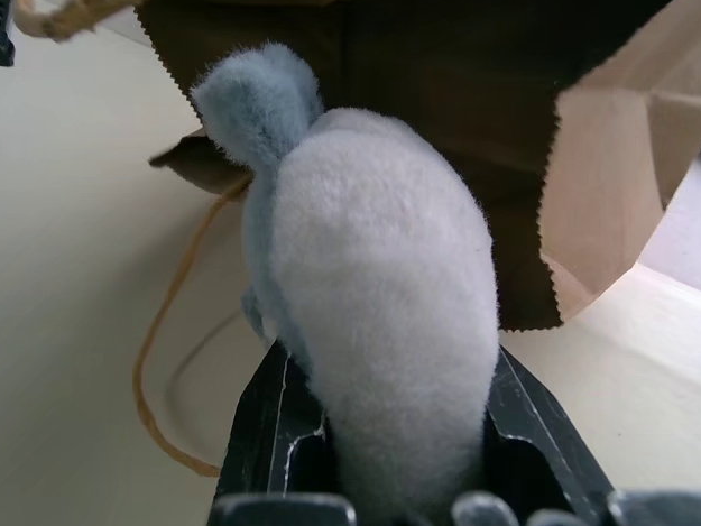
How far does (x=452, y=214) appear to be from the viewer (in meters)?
0.064

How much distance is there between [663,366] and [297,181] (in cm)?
20.8

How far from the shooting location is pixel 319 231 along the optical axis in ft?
0.201

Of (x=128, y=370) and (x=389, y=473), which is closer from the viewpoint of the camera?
(x=389, y=473)

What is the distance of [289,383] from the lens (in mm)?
65

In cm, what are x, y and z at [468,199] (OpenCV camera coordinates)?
(1.8, -1.0, 6.9)

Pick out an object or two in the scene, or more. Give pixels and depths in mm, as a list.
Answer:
- grey plush toy (370, 363): 57 mm

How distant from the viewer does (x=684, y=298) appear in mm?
217

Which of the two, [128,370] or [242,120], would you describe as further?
[128,370]

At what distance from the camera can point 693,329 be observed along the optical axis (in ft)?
0.685

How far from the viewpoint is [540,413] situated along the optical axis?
0.201 feet

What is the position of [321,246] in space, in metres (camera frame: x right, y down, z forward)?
(-0.004, -0.002, 0.061)

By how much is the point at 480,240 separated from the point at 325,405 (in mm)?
33

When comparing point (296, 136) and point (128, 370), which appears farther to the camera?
point (128, 370)

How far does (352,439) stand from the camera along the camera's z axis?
0.059 m

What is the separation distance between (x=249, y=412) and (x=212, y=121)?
4.7 cm

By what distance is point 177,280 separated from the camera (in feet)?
0.715

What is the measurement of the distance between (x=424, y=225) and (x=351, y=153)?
0.016 metres
